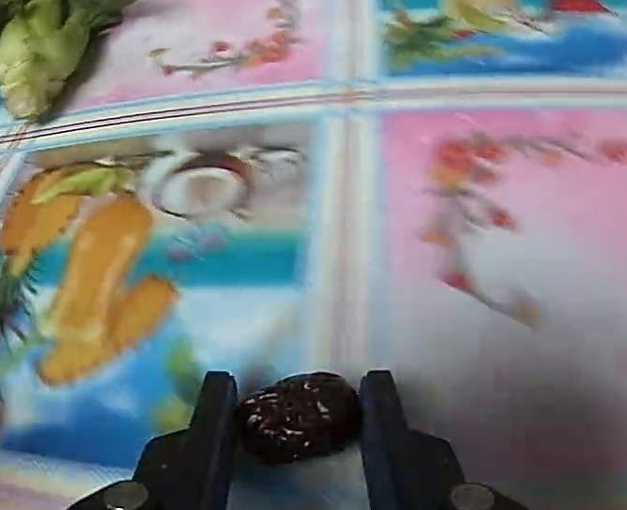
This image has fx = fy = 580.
**In terms of distance from the camera, does the spot at (406,38) exceed the spot at (36,282)? Answer yes or no.**
Yes

**In terms of distance from the camera, does the spot at (436,488) exceed the spot at (323,460)? Answer yes or no.**
No

**In terms of distance from the camera, does the spot at (516,325) exceed the spot at (204,484)? Answer yes or no.**
Yes

**For the log: distance between the spot at (8,505) and the spot at (436,488)? A rough figure will do. Tell me briefly.**
Looks like 10 cm.

**Depth estimate for the spot at (8,505), please. A rough figure will do. Tell me briefly.**
Roughly 12 cm.

